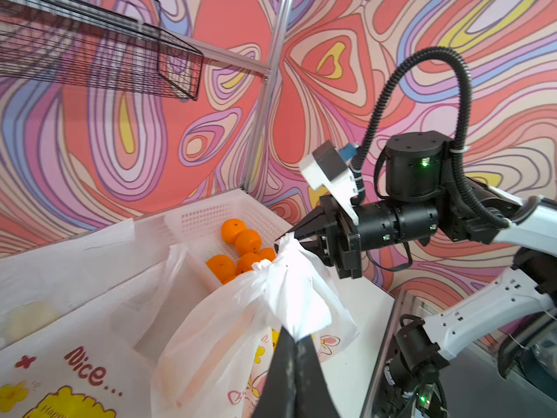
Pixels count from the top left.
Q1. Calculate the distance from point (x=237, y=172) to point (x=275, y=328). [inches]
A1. 37 in.

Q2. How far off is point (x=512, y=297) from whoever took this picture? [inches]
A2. 15 in.

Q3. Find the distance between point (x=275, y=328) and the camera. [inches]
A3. 4 in.

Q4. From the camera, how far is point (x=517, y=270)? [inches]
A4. 15 in.

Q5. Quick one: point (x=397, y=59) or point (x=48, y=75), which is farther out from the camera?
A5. Point (x=397, y=59).

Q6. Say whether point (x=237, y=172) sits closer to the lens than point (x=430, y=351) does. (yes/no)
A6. No.

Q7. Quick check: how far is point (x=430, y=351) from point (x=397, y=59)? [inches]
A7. 26 in.

